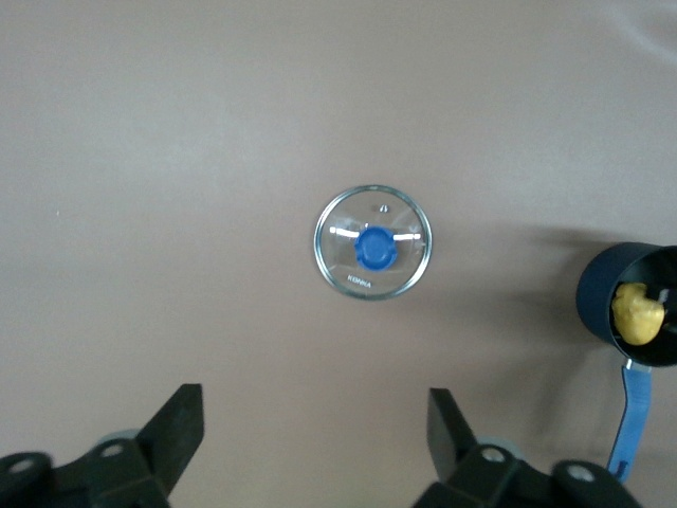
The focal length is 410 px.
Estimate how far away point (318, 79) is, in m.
0.575
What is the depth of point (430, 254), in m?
0.612
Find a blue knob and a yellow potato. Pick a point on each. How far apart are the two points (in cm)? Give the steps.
Blue knob: at (374, 243), depth ≈ 55.8 cm
Yellow potato: at (638, 314), depth ≈ 55.9 cm
Difference across the image ≈ 37.6 cm
Depth difference = 55.9 - 55.8 = 0.1 cm
Total distance = sqrt(difference across the image^2 + depth difference^2) = sqrt(37.6^2 + 0.1^2) = 37.6 cm
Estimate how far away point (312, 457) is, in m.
0.667
